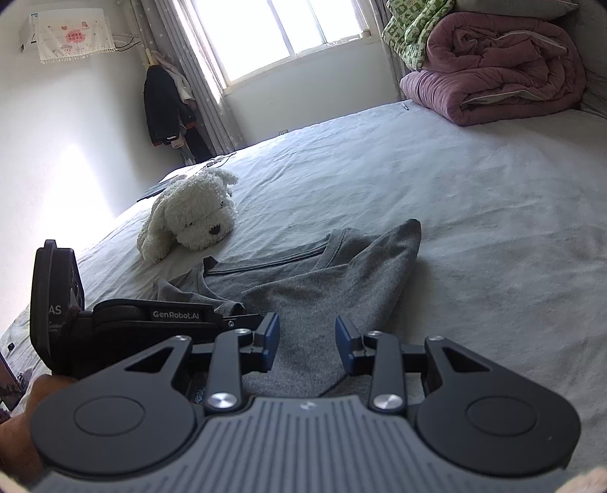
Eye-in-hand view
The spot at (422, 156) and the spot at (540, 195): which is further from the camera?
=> The spot at (422, 156)
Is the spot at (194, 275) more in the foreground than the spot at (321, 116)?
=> Yes
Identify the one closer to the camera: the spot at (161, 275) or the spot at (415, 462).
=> The spot at (415, 462)
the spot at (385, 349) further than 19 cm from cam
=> No
